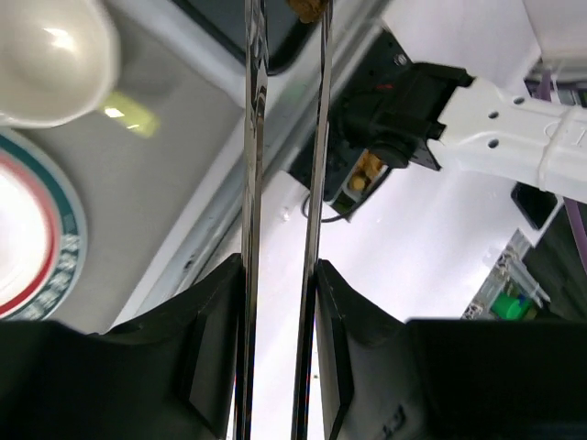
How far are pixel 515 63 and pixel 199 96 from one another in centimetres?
48.8

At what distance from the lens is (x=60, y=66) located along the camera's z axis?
196 millimetres

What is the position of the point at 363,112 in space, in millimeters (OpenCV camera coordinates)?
(74, -118, 380)

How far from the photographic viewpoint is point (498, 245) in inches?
26.35

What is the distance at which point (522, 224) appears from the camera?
27.16 inches

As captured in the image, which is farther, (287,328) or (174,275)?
(287,328)

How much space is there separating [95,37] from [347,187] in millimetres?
318

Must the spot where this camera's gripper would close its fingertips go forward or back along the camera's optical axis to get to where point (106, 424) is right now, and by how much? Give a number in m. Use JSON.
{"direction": "back", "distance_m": 0.099}

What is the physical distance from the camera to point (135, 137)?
0.31 meters

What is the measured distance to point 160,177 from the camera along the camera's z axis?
33.3 cm

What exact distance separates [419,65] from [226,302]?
0.952ft

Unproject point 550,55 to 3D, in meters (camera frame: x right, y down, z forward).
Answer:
(0.398, -0.260, 0.551)

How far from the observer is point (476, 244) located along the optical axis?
633mm

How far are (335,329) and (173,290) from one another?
342 millimetres

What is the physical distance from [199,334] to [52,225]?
28.0 cm

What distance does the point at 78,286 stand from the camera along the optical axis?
0.33 meters

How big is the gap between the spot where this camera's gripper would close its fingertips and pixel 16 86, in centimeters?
17.0

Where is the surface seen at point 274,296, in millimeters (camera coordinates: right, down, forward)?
(-24, 92, 452)

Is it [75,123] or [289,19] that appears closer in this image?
[75,123]

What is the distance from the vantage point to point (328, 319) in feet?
0.31

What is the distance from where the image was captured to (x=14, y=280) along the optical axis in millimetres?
298

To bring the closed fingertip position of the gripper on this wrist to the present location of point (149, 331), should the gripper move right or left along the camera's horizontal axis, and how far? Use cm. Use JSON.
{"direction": "left", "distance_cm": 2.2}

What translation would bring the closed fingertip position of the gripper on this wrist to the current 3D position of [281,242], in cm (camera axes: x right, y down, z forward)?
(-0.9, 0.6, 27.9)

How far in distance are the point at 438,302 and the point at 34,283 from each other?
22.98 inches

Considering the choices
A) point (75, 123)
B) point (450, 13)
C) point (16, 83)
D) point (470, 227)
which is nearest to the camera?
point (16, 83)

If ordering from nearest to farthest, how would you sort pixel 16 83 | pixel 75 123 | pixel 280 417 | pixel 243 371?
pixel 243 371, pixel 16 83, pixel 75 123, pixel 280 417

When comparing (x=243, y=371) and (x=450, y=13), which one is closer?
(x=243, y=371)
